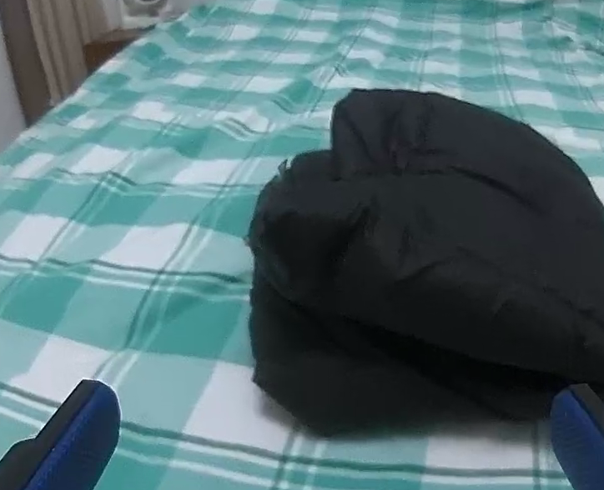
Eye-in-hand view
camera to the spot at (391,361) distance pls
Answer in a sentence.
That's 334 mm.
camera to the spot at (398,7) distance pls
Answer in a sentence.
That's 1370 mm.
camera to the spot at (329,194) distance pls
Answer in a sentence.
That's 292 mm.
